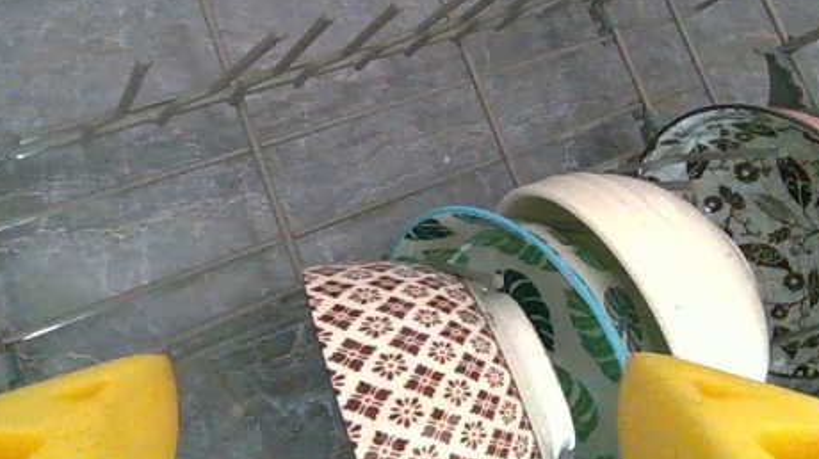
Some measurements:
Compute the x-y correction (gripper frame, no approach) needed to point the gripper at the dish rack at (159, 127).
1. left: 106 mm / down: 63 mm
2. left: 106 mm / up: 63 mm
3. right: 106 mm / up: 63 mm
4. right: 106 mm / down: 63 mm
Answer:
1
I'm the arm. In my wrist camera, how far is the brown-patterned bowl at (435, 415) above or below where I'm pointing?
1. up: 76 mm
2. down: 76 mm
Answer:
2
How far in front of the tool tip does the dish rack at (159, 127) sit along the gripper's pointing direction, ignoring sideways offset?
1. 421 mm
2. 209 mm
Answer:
2
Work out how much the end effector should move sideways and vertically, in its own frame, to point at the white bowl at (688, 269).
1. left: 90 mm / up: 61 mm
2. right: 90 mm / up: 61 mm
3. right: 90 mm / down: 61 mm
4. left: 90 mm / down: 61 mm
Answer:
3
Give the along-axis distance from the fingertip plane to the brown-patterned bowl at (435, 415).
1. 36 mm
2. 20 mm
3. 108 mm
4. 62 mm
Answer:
4
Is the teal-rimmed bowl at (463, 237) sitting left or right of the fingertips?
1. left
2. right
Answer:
2
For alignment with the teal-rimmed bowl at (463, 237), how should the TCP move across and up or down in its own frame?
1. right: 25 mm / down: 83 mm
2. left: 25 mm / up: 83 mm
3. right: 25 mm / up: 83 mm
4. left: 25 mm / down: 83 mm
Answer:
1
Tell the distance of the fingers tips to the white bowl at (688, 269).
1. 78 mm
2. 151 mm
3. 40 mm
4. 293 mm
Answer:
2
